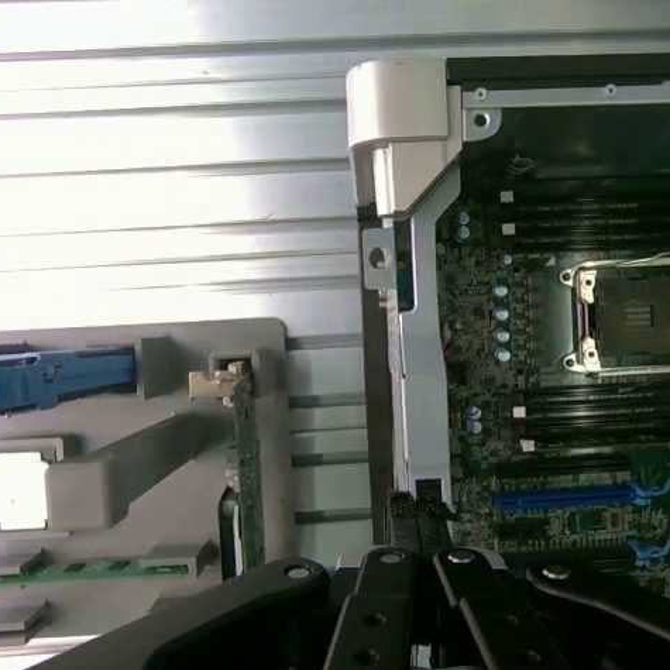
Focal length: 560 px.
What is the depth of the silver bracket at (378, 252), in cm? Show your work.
Physical size ≈ 2.4 cm
Opposite edges: (377, 229), (380, 290)
Apparent size = √((380 − 377)² + (290 − 229)²) = 61 px
Distance = focal length × physical size / apparent size = 560 × 2.4 / 61 = 22.0 cm
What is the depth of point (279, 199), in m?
0.373
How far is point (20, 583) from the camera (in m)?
0.344
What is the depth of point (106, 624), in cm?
36.9
